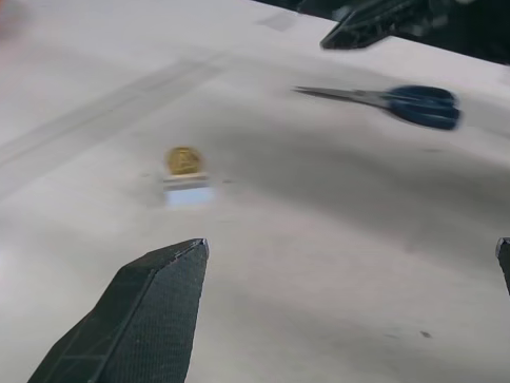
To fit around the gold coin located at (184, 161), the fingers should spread 2 centimeters.
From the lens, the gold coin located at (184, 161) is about 28 centimeters away.
